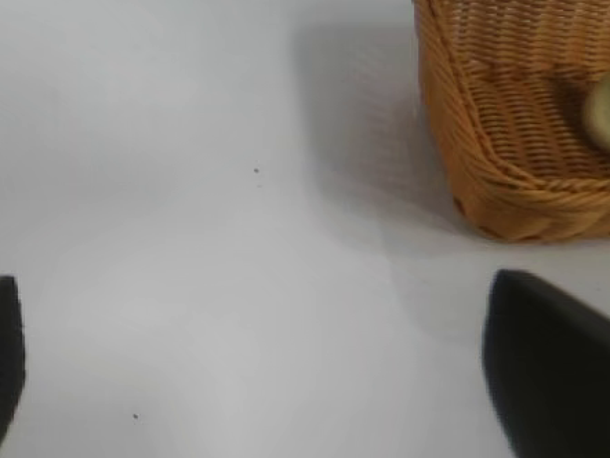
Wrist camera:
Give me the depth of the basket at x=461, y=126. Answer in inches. 14.8 in
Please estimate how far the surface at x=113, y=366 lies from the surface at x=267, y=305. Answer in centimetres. 8.8 cm
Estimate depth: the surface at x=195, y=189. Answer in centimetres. 44.3 cm
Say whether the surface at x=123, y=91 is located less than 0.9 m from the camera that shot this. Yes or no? yes
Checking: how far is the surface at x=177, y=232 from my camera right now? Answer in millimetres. 423 mm
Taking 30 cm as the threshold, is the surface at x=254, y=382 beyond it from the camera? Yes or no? yes
